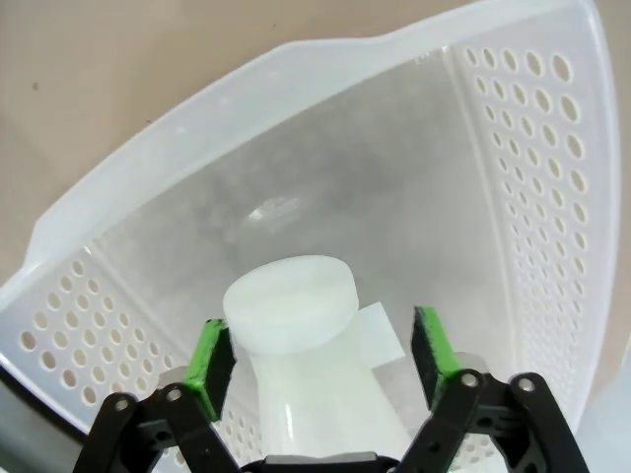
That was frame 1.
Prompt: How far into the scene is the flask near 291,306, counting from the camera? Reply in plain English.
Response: The distance from the camera to the flask near 291,306 is 0.125 m.

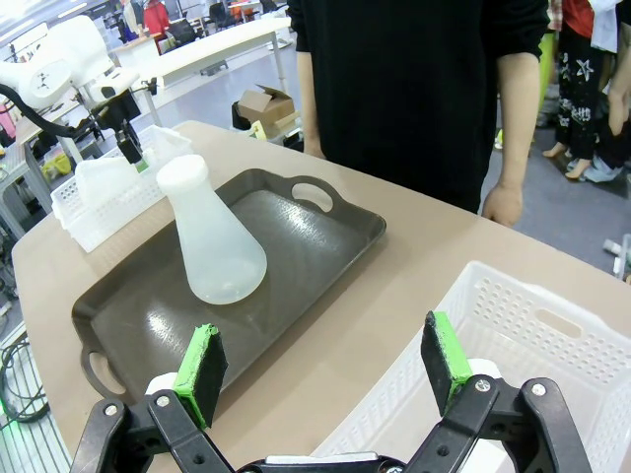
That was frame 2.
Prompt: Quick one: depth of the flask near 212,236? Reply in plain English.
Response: In this image, the depth of the flask near 212,236 is roughly 0.367 m.

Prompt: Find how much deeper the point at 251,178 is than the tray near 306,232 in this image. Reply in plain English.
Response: In this image, the point at 251,178 is behind the tray near 306,232 by roughly 0.088 m.

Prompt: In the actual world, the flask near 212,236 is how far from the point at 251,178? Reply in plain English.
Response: The straight-line distance between the flask near 212,236 and the point at 251,178 is 0.236 m.

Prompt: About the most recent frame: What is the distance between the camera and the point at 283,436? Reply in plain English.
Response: The camera's distance to the point at 283,436 comes out to 0.305 m.

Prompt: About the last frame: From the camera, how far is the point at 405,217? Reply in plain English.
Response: The distance from the camera to the point at 405,217 is 0.482 m.

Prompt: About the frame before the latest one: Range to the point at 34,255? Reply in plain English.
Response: The camera is separated from the point at 34,255 by 0.073 m.

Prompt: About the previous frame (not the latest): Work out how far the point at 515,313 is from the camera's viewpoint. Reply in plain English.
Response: The camera's distance to the point at 515,313 comes out to 0.200 m.

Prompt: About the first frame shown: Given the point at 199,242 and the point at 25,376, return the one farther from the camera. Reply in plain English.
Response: Comparing the point at 25,376 and the point at 199,242, the more distant object is the point at 199,242.

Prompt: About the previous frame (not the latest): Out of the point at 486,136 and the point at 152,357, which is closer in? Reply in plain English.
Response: Of the point at 486,136 and the point at 152,357, the one in front from the camera's view is the point at 486,136.

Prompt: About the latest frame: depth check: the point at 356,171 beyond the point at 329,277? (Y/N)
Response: Y

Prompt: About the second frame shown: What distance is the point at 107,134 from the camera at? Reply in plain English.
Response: The depth of the point at 107,134 is 3.600 m.

